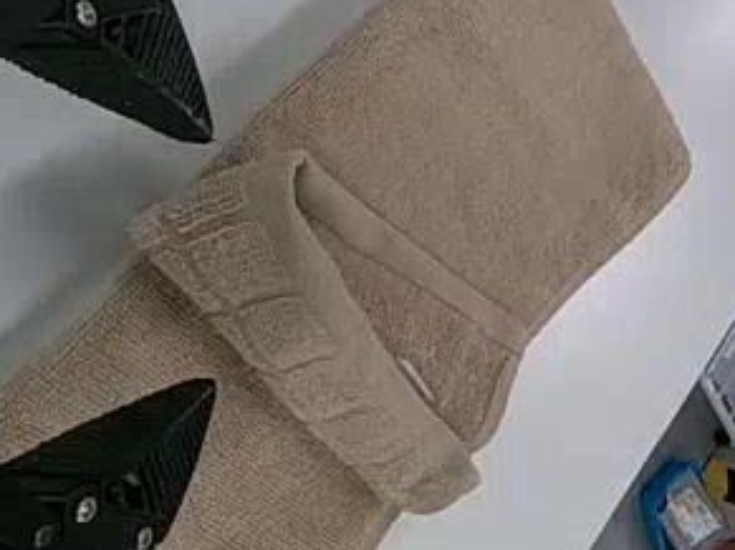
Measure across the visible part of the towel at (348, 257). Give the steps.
True size ≈ 16.3 cm
Endpoints: (222, 151), (509, 391)
Size in pixels = √((509 − 222)² + (391 − 151)²) = 374 px
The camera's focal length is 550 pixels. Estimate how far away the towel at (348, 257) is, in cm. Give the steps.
Depth = focal length × true size / size in pixels = 550 × 16.3 / 374 = 24.0 cm
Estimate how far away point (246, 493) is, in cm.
21.4
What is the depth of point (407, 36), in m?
0.221
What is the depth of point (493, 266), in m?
0.259
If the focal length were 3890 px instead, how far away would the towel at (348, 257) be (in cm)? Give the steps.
Depth = focal length × true size / size in pixels = 3890 × 16.3 / 374 = 169.5 cm
